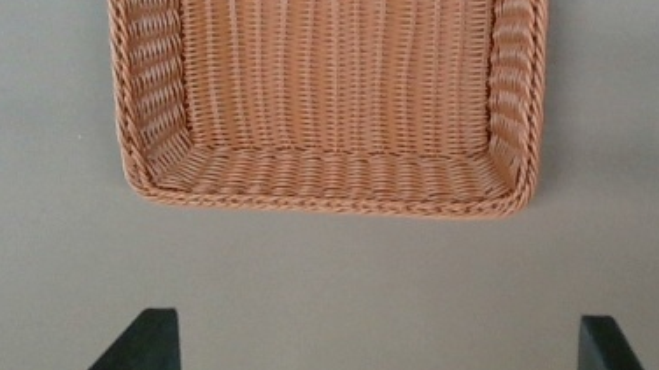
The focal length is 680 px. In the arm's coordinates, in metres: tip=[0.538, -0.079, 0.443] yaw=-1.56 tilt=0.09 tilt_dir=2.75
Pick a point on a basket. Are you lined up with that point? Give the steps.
Basket: at (337, 60)
Spot straight below the gripper: (428, 82)
Offset right in the image ≈ -0.079 m
Offset up in the image ≈ 0.021 m
Image right, in the arm's axes = (cos(yaw), sin(yaw)) = (cos(-1.56), sin(-1.56)) = (0.011, -1.000)
Image up, in the arm's axes = (-sin(yaw), cos(yaw)) = (1.000, 0.011)
Move = offset right · image right + offset up · image up = -0.079 · (0.011, -1.000) + 0.021 · (1.000, 0.011) = (0.020, 0.079) m
Goal = tip + move = (0.538, -0.079) + (0.020, 0.079) = (0.558, 0.000) m
Distance to move = √(0.020² + 0.079²) = 0.081 m
Lined up (within 0.02 m)? 0.081 ≥ 0.02, so no
